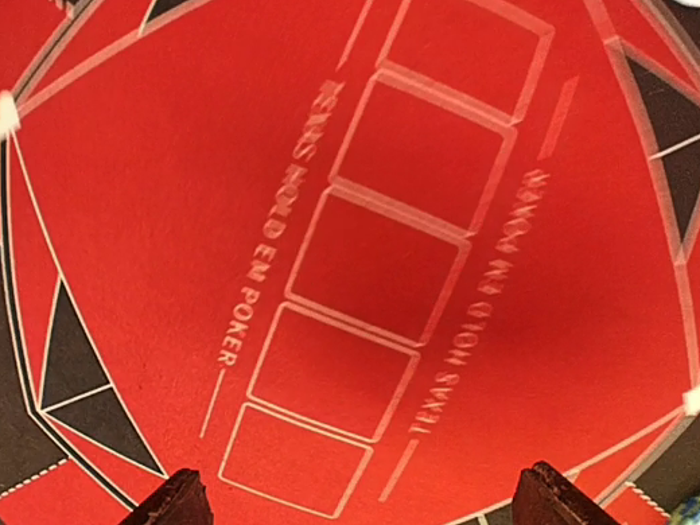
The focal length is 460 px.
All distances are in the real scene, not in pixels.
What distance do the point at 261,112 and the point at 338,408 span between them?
0.095 meters

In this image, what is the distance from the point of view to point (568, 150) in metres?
0.130

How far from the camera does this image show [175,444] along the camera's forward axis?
5.77 inches

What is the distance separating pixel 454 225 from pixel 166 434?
12.0cm

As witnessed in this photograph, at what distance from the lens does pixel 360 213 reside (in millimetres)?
133

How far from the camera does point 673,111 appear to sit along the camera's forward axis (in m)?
0.127

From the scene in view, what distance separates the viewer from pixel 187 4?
0.123 metres

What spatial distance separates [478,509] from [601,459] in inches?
2.02

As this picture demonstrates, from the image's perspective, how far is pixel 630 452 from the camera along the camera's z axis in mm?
147

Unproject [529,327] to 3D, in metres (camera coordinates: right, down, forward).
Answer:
(0.058, 0.021, 0.139)

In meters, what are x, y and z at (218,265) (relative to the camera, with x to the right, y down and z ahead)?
(-0.040, 0.001, 0.136)

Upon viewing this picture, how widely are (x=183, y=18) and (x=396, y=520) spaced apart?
18.7 centimetres

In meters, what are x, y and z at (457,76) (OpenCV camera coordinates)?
(0.032, -0.055, 0.127)

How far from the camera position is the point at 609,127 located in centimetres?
12.8

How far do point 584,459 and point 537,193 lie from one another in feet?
0.335

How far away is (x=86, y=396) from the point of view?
144 millimetres

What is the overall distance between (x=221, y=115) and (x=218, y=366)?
7.9 centimetres

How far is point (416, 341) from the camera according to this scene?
140mm
